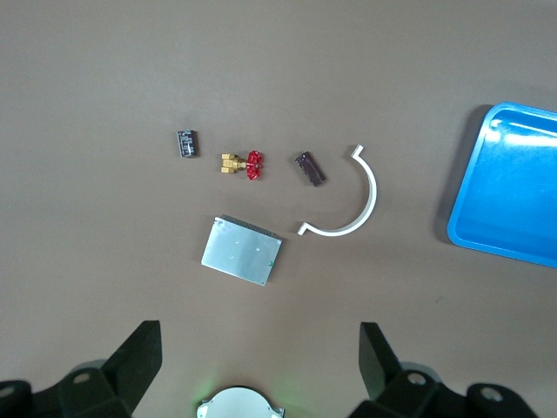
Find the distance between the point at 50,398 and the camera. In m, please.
0.102 metres
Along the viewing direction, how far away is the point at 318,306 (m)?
0.692 metres
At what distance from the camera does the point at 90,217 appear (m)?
0.666 metres
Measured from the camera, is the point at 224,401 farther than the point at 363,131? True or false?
true
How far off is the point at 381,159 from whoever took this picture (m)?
0.626 metres
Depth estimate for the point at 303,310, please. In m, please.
0.694 metres
